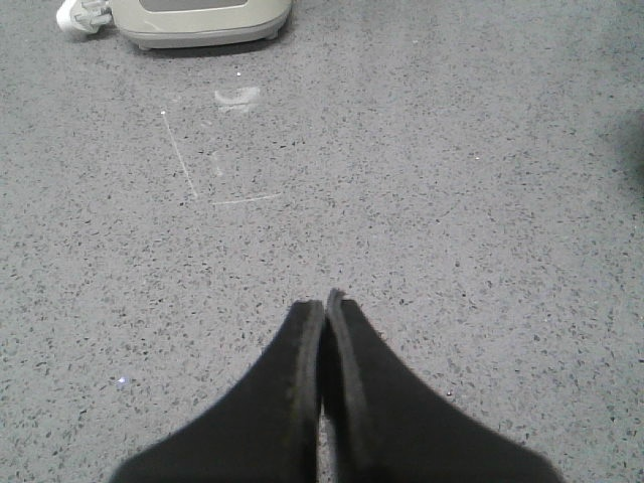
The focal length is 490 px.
Where along the depth axis is the surface at (6, 312), counting from the camera (mm)? Leave out the unit.
Answer: 268
What's the z-distance of the surface at (603, 373) from the camera (mm)? Leave out the unit.
Answer: 237
Depth-wise, the surface at (312, 44) or the surface at (541, 115): which comes first?
Answer: surface at (541, 115)
Guess how far the surface at (508, 222) is from the lens. In mm, please. Leave out the unit.
Answer: 297
Between the surface at (6, 312) and the surface at (312, 44), how far is it (mm)? Leave out the unit.
Answer: 306
Guess how far the surface at (252, 265) is from the lens. In mm, please. Leave out the unit.
Answer: 283
